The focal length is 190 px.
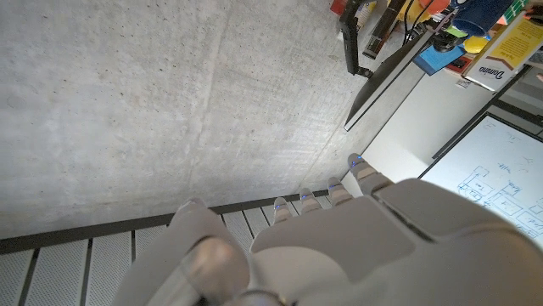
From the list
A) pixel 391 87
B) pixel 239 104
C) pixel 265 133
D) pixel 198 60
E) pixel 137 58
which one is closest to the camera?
pixel 137 58

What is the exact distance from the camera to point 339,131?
5.584ft

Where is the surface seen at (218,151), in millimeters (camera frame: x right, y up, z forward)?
(-340, 62, 1186)

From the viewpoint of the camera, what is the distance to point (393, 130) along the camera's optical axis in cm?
195.3

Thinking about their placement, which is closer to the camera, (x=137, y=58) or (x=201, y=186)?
(x=137, y=58)

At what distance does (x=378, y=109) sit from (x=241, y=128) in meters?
1.370

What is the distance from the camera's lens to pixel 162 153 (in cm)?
101.0

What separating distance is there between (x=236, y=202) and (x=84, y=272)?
942mm

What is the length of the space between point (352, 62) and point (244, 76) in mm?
521

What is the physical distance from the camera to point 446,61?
1.211 meters

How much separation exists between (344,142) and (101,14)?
1791 millimetres

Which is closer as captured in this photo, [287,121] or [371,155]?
[287,121]

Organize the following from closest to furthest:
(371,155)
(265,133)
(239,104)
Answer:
(239,104)
(265,133)
(371,155)

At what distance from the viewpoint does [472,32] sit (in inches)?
18.96

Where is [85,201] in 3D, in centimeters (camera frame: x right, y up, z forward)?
(-96.2, -18.2, 96.6)

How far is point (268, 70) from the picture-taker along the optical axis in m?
1.021

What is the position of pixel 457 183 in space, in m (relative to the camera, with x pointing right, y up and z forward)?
(1.410, -0.145, 1.430)

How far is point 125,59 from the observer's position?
0.716 metres

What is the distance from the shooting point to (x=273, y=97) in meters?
1.139

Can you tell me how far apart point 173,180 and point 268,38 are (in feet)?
2.994

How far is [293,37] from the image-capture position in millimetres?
975

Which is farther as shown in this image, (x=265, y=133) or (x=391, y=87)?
(x=391, y=87)

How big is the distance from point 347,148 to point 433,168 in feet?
2.309
